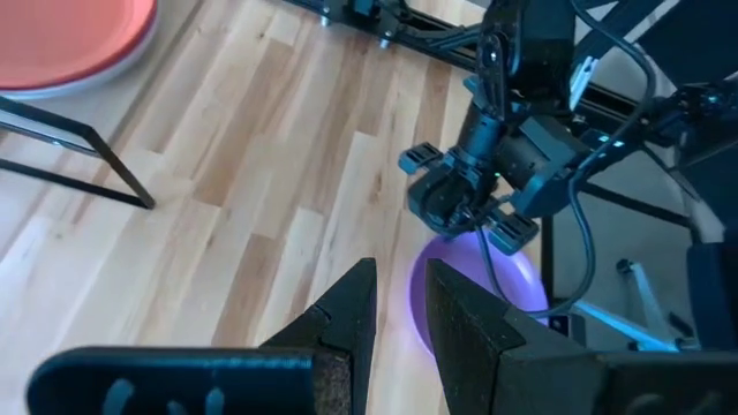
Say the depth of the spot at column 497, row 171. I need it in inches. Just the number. 14.2
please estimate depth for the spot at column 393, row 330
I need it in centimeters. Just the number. 46.0
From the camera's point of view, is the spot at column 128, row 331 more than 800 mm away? No.
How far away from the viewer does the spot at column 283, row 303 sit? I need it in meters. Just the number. 0.437
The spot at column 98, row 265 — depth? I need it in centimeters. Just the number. 40.0
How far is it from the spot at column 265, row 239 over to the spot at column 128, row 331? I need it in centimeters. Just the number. 17.0
